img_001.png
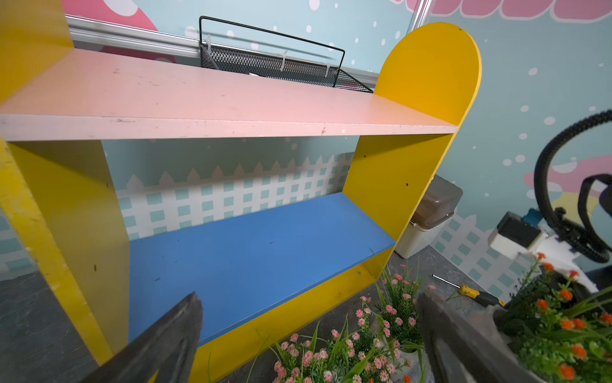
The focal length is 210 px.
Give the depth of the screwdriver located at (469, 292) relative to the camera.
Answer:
Looks like 58.6 cm.
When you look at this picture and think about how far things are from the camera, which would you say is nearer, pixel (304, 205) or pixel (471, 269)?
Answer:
Pixel (304, 205) is nearer.
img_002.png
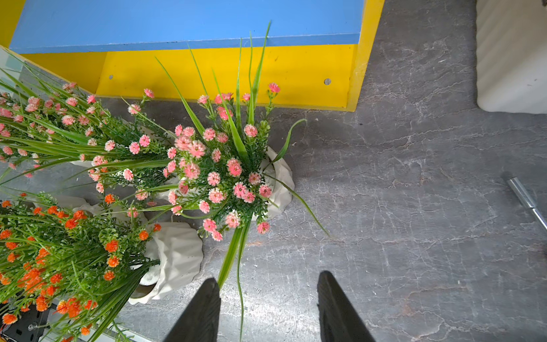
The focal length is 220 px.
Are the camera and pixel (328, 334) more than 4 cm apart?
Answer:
Yes
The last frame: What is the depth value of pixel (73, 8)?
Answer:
I'd say 29.2 cm.
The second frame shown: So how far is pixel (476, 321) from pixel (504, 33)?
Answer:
Approximately 28.1 cm.
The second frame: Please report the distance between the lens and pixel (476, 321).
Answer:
It's roughly 25.0 cm from the lens.
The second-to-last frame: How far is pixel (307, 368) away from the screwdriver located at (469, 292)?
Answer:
Roughly 55.9 cm.
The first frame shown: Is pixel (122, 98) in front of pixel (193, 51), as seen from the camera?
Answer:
Yes
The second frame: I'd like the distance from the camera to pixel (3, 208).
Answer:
Pixel (3, 208) sits about 25.5 cm away.
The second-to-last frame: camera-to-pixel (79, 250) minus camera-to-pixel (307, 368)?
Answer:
Around -9.2 cm, I think.
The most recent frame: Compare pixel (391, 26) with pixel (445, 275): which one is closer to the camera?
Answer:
That would be pixel (445, 275).
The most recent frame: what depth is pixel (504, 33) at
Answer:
Around 23.4 cm.
